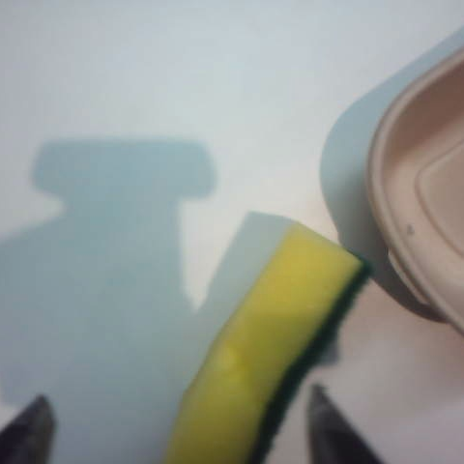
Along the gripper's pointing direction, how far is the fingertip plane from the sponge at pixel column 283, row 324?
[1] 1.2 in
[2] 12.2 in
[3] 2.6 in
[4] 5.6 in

3

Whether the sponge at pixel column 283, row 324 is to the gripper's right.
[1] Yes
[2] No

1

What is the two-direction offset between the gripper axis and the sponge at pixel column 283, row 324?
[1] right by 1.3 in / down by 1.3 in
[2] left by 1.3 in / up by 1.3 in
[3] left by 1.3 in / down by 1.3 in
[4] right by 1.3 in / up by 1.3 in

1

